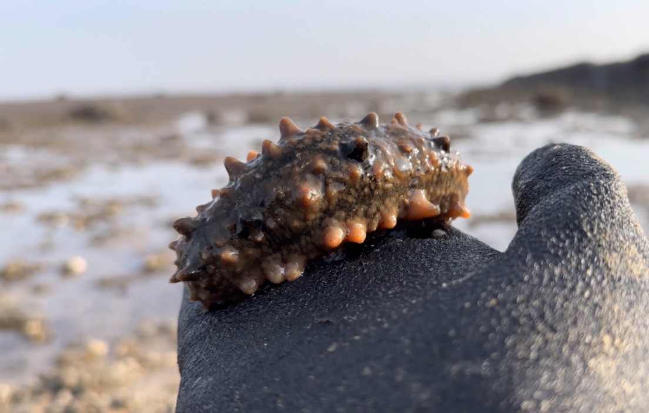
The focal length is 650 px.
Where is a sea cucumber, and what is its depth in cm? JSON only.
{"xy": [314, 203], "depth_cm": 16.6}
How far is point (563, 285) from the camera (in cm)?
14.1
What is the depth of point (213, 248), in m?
0.170
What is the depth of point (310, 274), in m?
0.172
